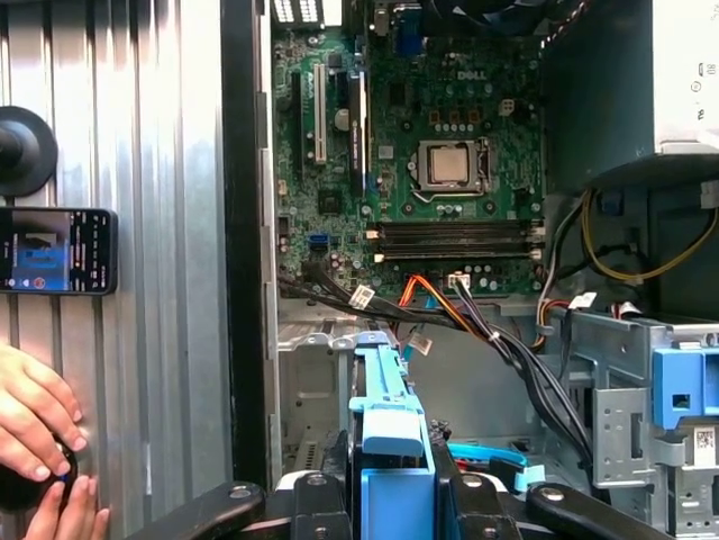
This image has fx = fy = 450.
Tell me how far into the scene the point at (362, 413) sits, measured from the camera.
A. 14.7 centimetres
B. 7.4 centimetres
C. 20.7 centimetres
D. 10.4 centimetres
A. 14.7 centimetres
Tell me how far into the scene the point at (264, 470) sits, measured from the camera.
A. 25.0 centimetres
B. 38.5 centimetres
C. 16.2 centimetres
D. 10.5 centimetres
A. 25.0 centimetres
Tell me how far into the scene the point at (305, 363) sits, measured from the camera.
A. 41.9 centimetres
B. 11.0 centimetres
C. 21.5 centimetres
A. 41.9 centimetres
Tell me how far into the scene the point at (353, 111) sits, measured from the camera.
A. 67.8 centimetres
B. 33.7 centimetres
B. 33.7 centimetres
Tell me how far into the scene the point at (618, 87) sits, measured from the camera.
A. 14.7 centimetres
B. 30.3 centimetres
B. 30.3 centimetres
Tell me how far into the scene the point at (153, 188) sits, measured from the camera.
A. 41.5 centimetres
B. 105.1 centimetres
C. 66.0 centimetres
A. 41.5 centimetres
